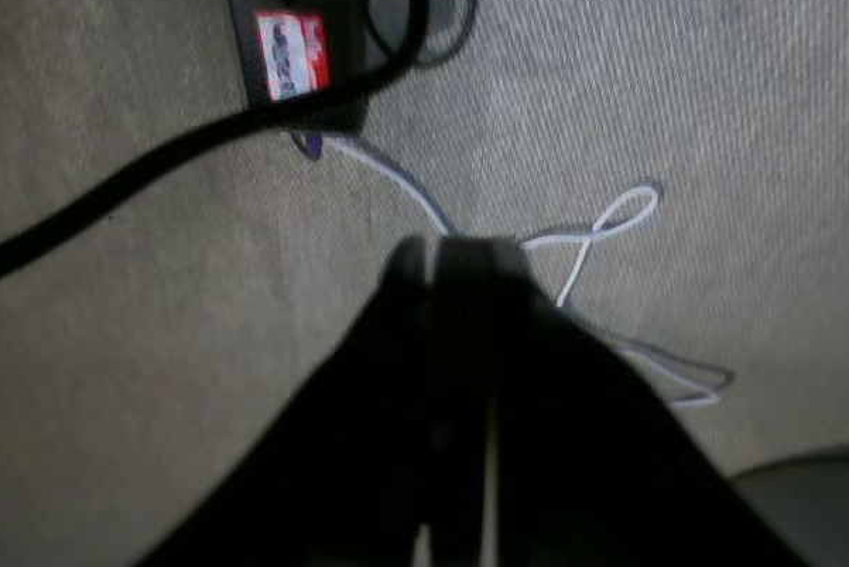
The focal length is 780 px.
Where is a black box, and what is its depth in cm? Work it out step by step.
Pixel: (295, 44)
Endpoints: (235, 36), (365, 36)
Apparent size = 365 − 235 = 130 px
Actual size ≈ 9.7 cm
Depth = focal length × actual size ÷ apparent size = 780 × 9.7 ÷ 130 = 58.2 cm
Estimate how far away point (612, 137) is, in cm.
70.5
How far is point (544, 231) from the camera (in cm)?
78.5
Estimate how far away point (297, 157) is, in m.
0.728
